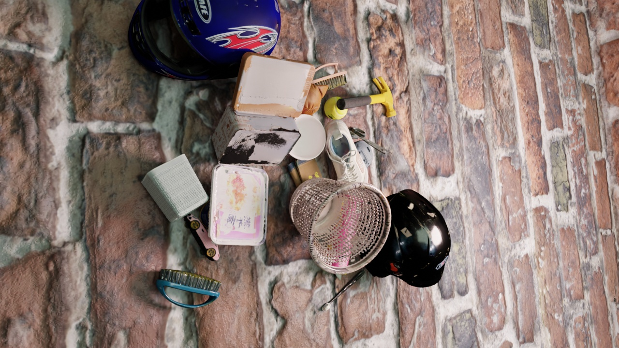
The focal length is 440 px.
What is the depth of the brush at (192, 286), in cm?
95.5
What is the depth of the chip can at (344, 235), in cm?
121.3
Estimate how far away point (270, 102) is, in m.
0.954
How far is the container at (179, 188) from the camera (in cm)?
93.8
